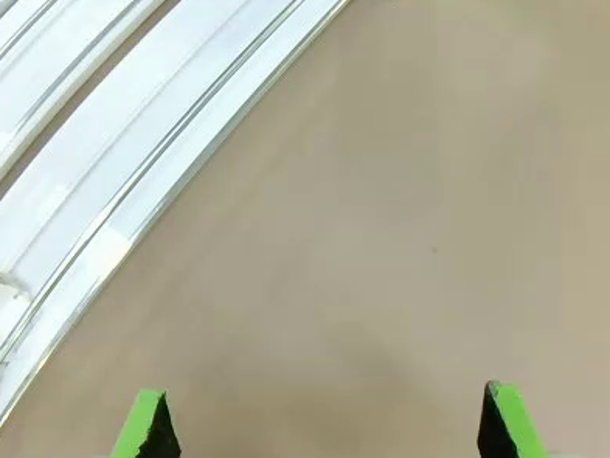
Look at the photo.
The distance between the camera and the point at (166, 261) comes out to 0.25 metres.
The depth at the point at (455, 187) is 0.27 metres.
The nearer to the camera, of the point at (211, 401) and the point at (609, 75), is the point at (211, 401).
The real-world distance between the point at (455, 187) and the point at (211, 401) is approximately 0.16 metres.
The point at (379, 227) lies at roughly 0.27 metres from the camera.
